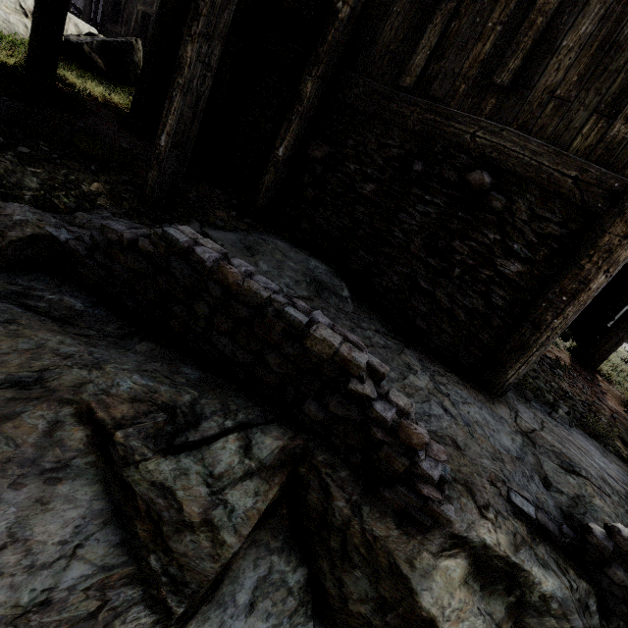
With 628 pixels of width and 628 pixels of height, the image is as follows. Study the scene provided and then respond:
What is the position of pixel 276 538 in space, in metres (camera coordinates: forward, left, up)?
(2.38, 0.29, -1.70)

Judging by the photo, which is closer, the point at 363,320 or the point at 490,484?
the point at 490,484

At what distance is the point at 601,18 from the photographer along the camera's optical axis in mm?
3461

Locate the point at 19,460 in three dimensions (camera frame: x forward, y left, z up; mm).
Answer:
(1573, 1477, -735)

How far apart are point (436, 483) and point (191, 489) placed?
158 centimetres

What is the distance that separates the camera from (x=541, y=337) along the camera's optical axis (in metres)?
3.99

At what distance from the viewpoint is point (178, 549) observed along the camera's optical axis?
1.69 m

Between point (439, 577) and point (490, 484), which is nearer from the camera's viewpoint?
point (439, 577)

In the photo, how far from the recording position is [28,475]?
5.18 ft

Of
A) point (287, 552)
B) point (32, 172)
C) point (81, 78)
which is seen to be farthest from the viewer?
point (81, 78)

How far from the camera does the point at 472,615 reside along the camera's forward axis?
212 centimetres

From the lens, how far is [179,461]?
184cm

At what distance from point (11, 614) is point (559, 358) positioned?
30.3 feet

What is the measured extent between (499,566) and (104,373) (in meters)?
3.16

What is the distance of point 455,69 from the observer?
14.0ft

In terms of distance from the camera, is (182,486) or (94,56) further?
(94,56)

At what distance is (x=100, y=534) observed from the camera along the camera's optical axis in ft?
5.56

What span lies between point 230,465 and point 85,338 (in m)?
1.44

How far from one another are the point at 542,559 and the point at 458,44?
583cm

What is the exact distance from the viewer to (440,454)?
2225 mm

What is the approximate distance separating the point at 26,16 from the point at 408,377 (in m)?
14.3

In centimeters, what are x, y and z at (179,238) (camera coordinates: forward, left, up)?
(232, 100, 55)

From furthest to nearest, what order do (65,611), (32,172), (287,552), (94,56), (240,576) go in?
(94,56), (32,172), (287,552), (240,576), (65,611)
